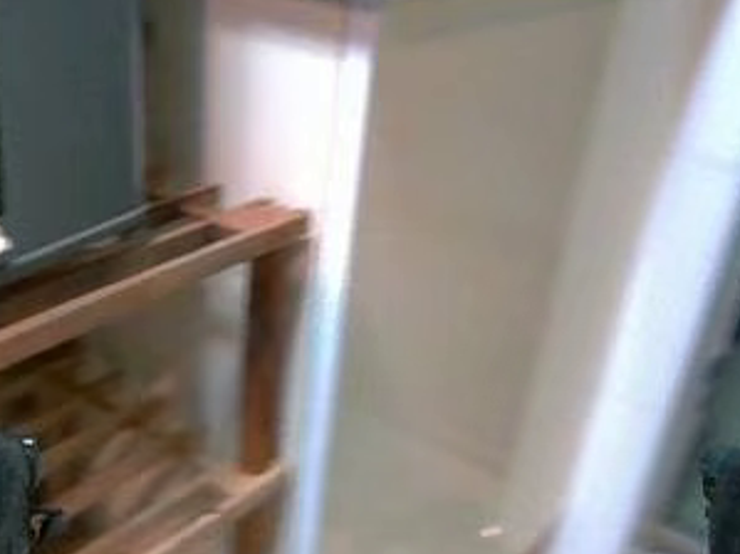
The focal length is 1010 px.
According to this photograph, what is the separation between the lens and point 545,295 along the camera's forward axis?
2.874ft

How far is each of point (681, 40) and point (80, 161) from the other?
0.620m

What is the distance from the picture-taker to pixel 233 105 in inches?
23.66

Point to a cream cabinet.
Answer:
(446, 327)

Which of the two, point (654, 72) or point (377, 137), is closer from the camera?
point (377, 137)

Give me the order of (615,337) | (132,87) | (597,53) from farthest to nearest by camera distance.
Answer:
(615,337) > (597,53) > (132,87)

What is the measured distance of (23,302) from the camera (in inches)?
17.63

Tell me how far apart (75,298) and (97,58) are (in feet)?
0.357

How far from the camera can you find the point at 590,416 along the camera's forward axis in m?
1.129

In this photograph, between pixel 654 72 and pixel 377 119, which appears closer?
pixel 377 119

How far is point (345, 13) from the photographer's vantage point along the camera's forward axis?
53.7cm

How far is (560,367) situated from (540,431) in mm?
72

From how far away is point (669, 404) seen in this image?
3.653 ft

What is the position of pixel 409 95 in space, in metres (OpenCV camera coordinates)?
(0.022, -0.101, 0.579)

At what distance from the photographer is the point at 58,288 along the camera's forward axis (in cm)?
46.7

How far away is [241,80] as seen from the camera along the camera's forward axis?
1.940ft

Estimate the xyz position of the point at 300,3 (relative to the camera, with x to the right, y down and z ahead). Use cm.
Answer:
(-3.7, -14.4, 55.0)

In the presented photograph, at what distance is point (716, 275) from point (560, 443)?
232mm
